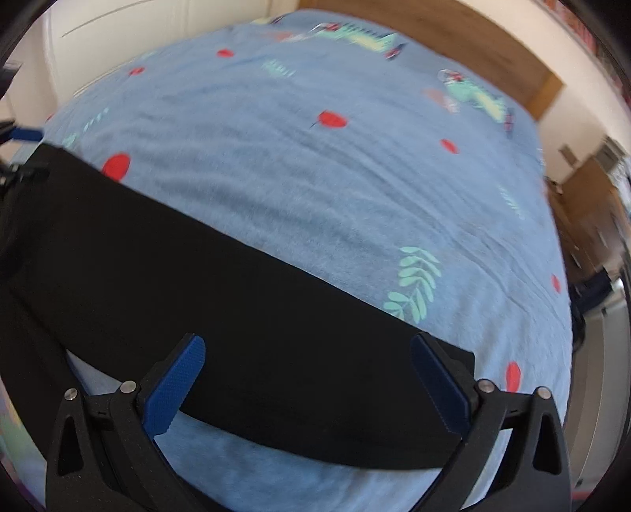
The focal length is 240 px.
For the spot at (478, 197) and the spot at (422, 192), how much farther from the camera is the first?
4.5 cm.

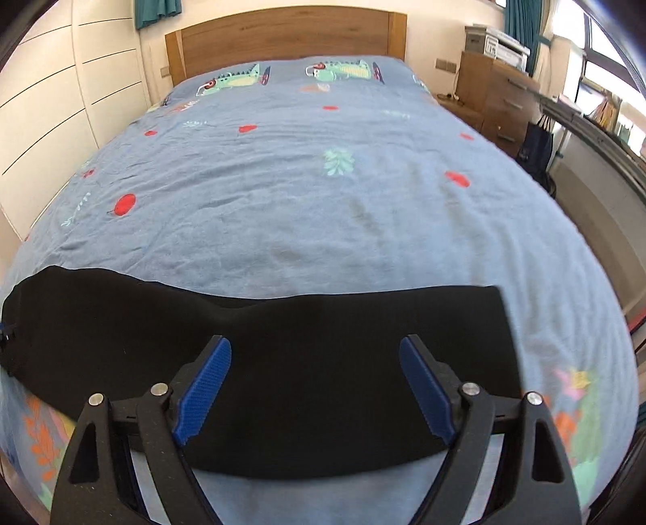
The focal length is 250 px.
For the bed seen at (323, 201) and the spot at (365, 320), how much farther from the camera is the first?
11.9 cm.

